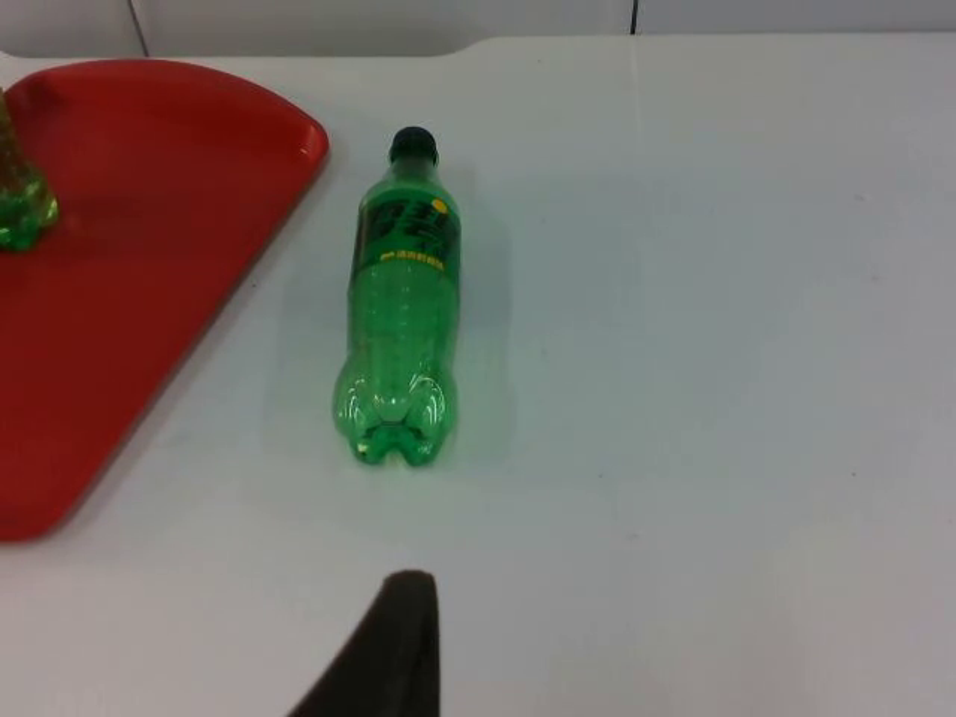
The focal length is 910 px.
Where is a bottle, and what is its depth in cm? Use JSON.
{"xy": [396, 399], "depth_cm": 44.0}
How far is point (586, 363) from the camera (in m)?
0.510
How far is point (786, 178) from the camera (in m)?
0.606
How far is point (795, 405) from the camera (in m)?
0.486
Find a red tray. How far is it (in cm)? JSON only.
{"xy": [177, 165], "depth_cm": 63.1}
